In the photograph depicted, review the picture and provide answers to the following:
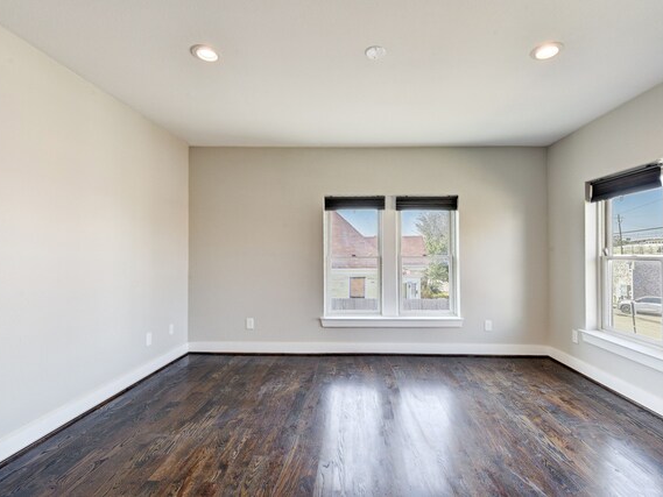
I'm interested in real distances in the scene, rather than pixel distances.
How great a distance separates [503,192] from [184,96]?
348 centimetres

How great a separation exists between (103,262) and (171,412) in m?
1.32

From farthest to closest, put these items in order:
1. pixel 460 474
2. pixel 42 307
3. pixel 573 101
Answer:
pixel 573 101, pixel 42 307, pixel 460 474

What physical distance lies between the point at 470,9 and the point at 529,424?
268cm

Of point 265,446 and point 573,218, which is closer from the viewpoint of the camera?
point 265,446

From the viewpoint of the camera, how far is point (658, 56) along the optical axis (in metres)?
2.06

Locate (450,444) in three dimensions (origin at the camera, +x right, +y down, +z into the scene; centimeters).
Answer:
(77, 126, 209)

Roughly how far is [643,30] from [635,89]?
858mm

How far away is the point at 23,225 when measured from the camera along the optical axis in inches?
80.7

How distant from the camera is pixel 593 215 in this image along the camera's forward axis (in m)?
3.19

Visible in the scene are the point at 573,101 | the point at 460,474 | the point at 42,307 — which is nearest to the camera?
the point at 460,474

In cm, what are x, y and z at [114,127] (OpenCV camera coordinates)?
(-184, -103, 281)

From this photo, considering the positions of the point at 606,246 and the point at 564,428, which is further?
the point at 606,246

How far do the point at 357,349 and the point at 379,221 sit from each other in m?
1.56

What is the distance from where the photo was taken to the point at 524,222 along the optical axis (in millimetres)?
3800

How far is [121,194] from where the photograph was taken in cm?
292

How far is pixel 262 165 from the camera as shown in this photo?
3.95 m

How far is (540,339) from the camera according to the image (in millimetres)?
3772

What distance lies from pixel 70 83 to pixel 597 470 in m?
4.21

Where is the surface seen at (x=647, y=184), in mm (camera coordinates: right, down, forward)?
(2546, -517, 2588)

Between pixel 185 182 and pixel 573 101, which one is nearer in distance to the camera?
pixel 573 101

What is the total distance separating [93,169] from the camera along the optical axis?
8.54 ft

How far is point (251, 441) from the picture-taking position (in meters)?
2.14
